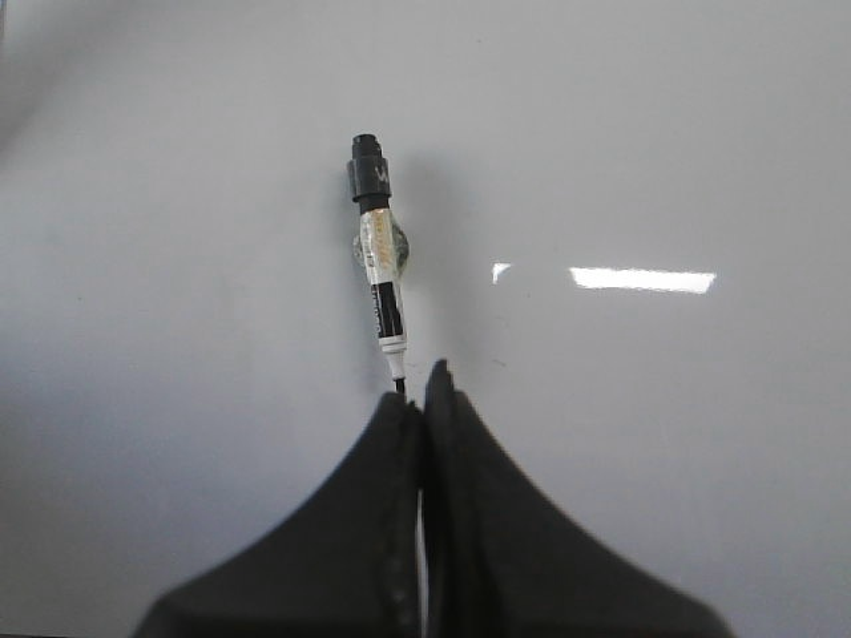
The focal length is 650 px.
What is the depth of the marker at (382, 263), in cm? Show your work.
True size: about 1.8 cm
Opposite edges: (365, 266), (398, 262)
Size in pixels = sqrt((398 - 365)^2 + (266 - 262)^2) = 33 px
Depth = focal length * true size / size in pixels = 650 * 1.8 / 33 = 35.5 cm
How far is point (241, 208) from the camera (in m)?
0.369
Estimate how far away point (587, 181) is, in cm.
36.4
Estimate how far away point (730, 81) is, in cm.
36.6
